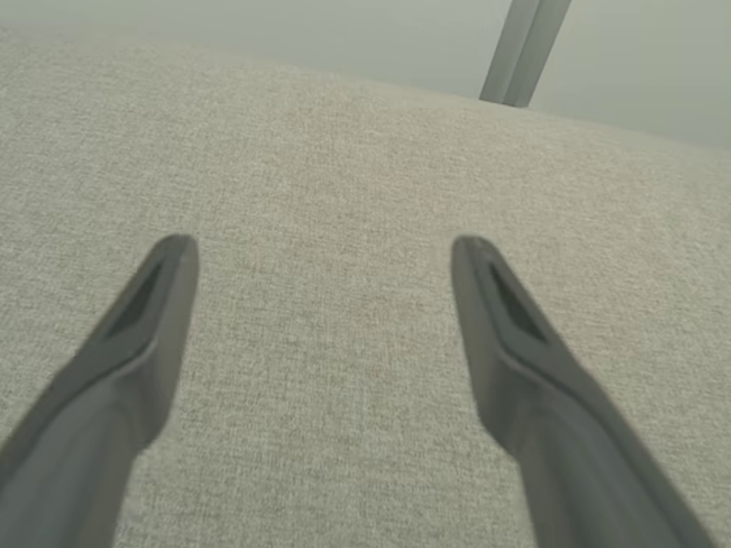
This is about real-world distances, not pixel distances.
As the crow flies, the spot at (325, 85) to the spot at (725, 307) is 26.0 centimetres.
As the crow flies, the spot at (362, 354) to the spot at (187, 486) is 8.0 centimetres.
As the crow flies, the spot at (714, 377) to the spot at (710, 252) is 9.9 centimetres.
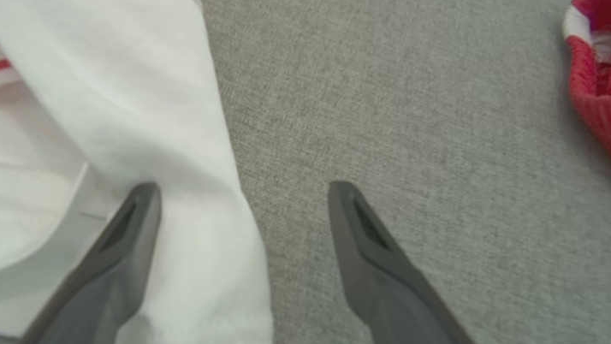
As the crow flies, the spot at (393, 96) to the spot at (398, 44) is 2.7 centimetres.
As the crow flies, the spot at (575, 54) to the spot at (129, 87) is 18.4 centimetres.
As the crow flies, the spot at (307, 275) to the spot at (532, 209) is 8.3 centimetres.
